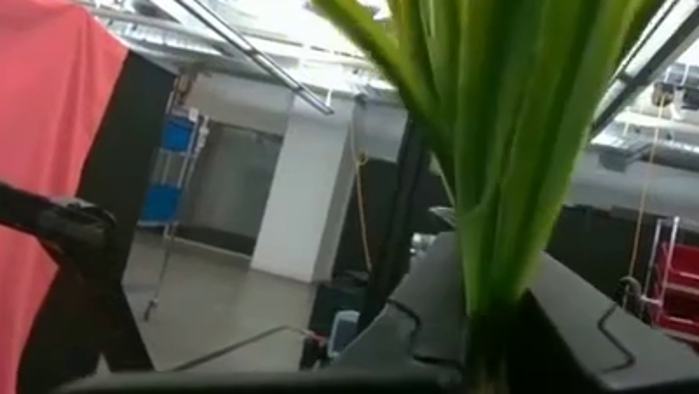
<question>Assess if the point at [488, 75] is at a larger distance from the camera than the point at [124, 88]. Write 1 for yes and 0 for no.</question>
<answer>0</answer>
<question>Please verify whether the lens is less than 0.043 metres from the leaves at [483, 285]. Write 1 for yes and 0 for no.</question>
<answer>0</answer>
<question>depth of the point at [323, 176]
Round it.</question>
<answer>5.7 metres.</answer>
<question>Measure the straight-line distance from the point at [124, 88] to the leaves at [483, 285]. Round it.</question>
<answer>2.8 metres.</answer>
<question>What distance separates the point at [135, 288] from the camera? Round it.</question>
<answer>4.8 metres.</answer>
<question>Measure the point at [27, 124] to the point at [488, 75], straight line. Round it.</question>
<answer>2.5 metres.</answer>
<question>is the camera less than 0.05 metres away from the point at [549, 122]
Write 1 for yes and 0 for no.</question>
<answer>0</answer>
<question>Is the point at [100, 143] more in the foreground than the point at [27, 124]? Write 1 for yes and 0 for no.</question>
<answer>0</answer>
